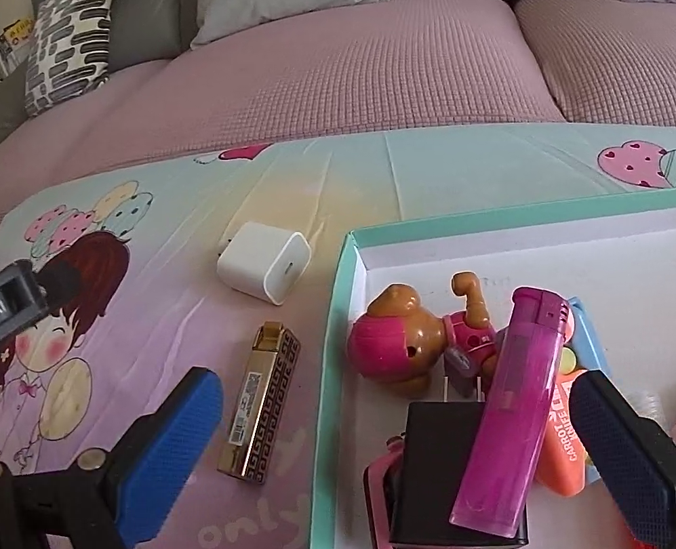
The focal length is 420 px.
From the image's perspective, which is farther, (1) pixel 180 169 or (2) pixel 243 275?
(1) pixel 180 169

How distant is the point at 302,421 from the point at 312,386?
1.9 cm

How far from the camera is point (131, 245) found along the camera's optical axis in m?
0.320

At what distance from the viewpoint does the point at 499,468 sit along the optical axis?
10.3 centimetres

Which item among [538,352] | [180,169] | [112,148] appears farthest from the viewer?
[112,148]

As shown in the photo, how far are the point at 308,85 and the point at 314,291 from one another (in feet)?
0.984

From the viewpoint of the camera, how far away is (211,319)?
0.249 meters

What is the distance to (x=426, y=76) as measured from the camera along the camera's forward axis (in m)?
0.398

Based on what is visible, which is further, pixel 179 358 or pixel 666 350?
pixel 179 358

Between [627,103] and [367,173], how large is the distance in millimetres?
277

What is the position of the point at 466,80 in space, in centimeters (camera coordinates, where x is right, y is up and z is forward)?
(12.8, 19.9, 37.9)

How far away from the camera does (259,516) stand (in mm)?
168

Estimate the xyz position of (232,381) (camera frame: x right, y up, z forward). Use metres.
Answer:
(-0.058, -0.058, 0.217)

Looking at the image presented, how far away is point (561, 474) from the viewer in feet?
0.390

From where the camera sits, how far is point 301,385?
20.7 centimetres

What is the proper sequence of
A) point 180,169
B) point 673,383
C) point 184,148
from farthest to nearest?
point 184,148 → point 180,169 → point 673,383

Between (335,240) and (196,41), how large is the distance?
0.703 m

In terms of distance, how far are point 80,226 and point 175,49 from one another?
0.785 meters

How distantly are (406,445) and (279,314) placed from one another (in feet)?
0.422

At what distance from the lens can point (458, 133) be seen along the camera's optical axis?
0.999 feet

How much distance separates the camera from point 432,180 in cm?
27.1

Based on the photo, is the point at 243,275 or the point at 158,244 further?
the point at 158,244

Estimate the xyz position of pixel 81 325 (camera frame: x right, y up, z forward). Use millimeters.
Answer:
(-200, -42, 278)
